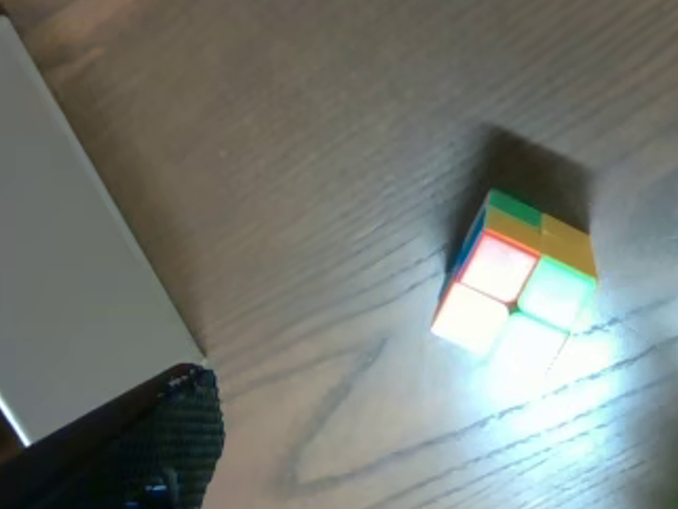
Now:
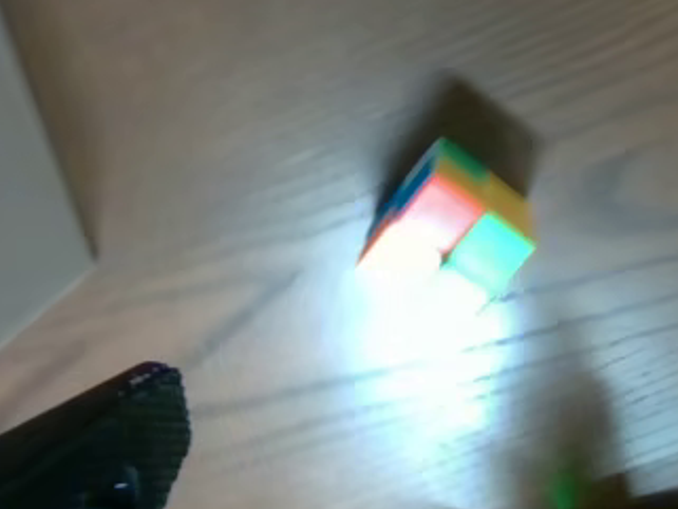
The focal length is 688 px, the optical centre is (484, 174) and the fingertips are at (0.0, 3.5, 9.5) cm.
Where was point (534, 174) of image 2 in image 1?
[591, 207]
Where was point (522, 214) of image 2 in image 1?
[585, 249]
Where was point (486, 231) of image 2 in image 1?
[547, 274]
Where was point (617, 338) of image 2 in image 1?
out of view
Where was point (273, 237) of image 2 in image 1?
[356, 308]
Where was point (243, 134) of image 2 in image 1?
[312, 217]
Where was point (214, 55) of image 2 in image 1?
[272, 152]
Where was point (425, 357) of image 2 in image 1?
[522, 402]
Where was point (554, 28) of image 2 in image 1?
[580, 62]
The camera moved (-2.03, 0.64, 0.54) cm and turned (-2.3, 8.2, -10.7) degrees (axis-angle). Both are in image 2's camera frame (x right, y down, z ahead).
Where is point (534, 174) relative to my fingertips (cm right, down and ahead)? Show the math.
Same point in image 1: (591, 207)
Lens distortion: small
With the camera's turn undone = (591, 207) rotated by (2.3, -8.2, 10.7) degrees = (487, 189)
Parallax in x = 487 − 534 = -47 px
Pixels from centre = 487 − 484 = 3 px
Depth = (focal length × move right − pixels from centre × move ahead) / parallax = (688 × (-2.03) − 3 × 0.54) / (-47) = (-1396.64 − 1.62) / (-47) = -1398.26 / (-47) = 29.8 cm
Right of the camera = (x − centre x) × depth / focal length = (534 − 484) × 29.8 / 688 = 2.2 cm
Down from the camera = (y − centre y) × depth / focal length = (174 − 174) × 29.8 / 688 = 0.0 cm
From the fingertips = (right, down, depth) − fingertips = (2.2, 0.0, 29.8) − (0.0, 3.5, 9.5) = (2.2, -3.5, 20.3) cm
Would closing now pinch that exact spot? no
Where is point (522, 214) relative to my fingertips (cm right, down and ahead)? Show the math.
Same point in image 1: (585, 249)
Lens distortion: small
With the camera's turn undone = (585, 249) rotated by (2.3, -8.2, 10.7) degrees = (473, 229)
Parallax in x = 473 − 522 = -49 px
Pixels from centre = 473 − 484 = -11 px
Depth = (focal length × move right − pixels from centre × move ahead) / parallax = (688 × (-2.03) − (-11) × 0.54) / (-49) = (-1396.64 − (-5.94)) / (-49) = -1390.7 / (-49) = 28.4 cm
Right of the camera = (x − centre x) × depth / focal length = (522 − 484) × 28.4 / 688 = 1.6 cm
Down from the camera = (y − centre y) × depth / focal length = (214 − 174) × 28.4 / 688 = 1.7 cm
From the fingertips = (right, down, depth) − fingertips = (1.6, 1.7, 28.4) − (0.0, 3.5, 9.5) = (1.6, -1.8, 18.9) cm
Would closing now pinch that exact spot? no
